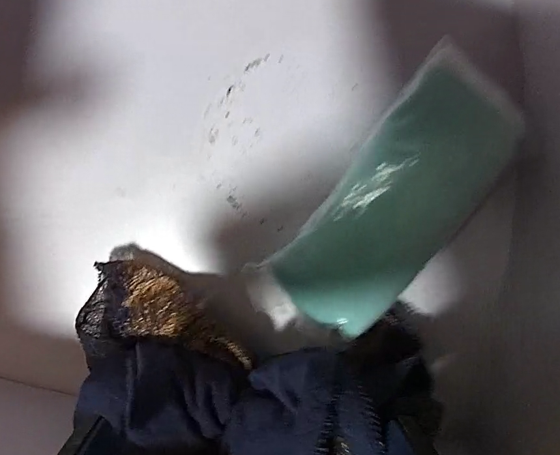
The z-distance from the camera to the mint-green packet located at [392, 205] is 11.8 centimeters.
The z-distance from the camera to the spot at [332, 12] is 13.4 centimeters.
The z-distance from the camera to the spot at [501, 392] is 13.0 centimeters.
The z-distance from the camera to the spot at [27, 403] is 15.2 centimeters.
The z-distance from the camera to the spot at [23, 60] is 14.4 centimeters.
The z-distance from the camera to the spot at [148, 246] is 15.0 centimeters.
